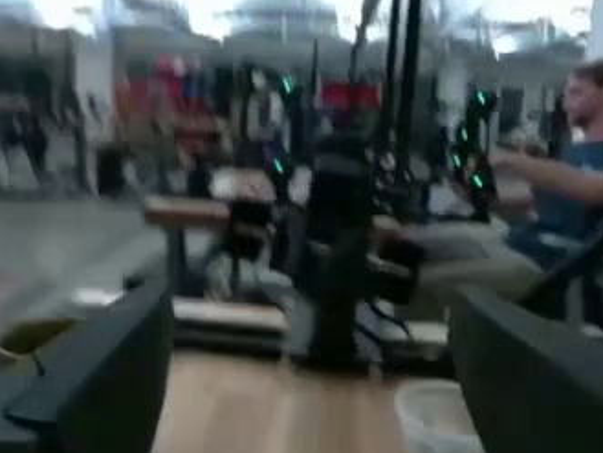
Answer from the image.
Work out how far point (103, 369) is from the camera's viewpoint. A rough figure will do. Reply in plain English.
Close to 7 centimeters.
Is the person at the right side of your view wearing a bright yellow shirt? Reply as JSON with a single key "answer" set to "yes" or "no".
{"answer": "no"}
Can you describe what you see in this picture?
A blurry view between two dark gripper fingers shows a wooden surface with a pale container, and beyond it black robotic equipment with green lights and a seated man at the right in a large, busy room.
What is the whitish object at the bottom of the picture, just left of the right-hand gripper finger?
It is a whitish, open-topped container, like a small bin or tub.
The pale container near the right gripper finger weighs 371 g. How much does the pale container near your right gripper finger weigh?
It weighs 371 g.
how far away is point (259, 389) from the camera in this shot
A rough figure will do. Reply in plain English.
Depth: 68 centimeters.
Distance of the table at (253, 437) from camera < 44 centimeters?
no
